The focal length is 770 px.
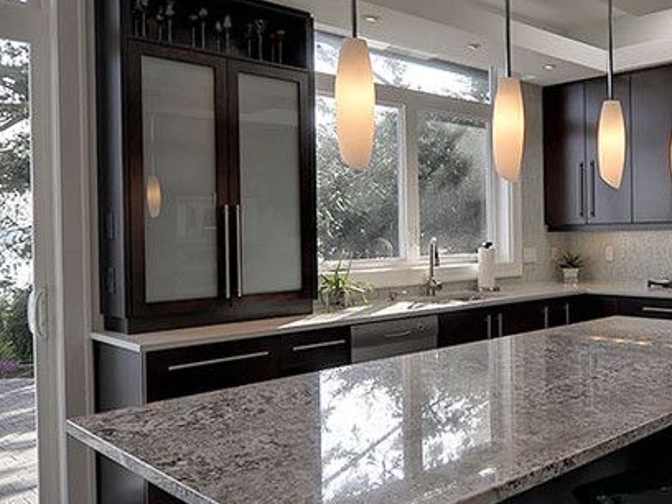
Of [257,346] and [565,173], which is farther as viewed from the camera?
[565,173]

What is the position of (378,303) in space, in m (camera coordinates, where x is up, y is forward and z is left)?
(-0.30, 4.56, -0.27)

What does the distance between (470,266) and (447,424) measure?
3.52 meters

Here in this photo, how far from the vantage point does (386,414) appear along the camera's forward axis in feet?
6.39

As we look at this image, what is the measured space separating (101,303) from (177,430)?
201 centimetres

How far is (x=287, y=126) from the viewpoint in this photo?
410 centimetres

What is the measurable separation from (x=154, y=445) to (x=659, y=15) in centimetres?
464

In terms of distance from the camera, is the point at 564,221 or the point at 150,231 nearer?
the point at 150,231

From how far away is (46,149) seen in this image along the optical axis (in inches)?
147

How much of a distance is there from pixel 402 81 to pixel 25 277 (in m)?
2.43

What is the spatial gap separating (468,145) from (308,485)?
166 inches

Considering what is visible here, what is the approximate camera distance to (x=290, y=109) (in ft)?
13.5

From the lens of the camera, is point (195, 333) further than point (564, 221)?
No

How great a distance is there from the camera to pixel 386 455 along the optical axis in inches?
62.7

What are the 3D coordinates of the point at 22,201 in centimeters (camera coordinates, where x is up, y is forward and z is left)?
(22, 373, 129)

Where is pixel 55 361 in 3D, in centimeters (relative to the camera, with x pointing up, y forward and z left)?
(-47, 376, 116)

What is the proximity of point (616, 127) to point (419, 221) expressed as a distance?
2.48 m

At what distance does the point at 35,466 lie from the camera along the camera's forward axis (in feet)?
12.5

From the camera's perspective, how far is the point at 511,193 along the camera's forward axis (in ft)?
18.1

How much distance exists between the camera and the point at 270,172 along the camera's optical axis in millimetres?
4049

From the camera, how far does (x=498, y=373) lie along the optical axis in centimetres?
238
